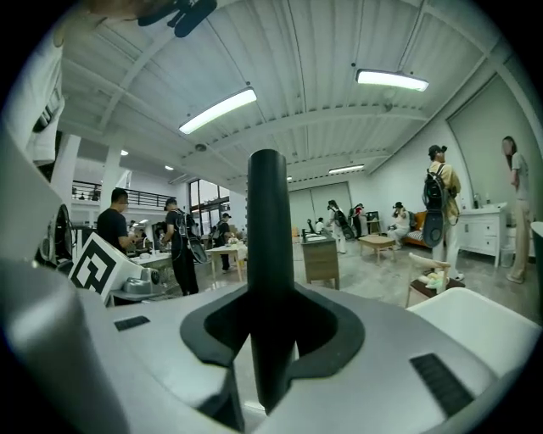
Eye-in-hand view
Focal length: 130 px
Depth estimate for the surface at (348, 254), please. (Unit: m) About 3.099m from the camera.
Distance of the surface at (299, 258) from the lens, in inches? I'd estimate 144.7in.
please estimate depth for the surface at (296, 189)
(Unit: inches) Roughly 203.7in.
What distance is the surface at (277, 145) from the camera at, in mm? It's 2851mm away.
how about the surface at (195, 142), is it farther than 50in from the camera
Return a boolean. true
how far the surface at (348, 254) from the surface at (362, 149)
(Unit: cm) 318.5cm
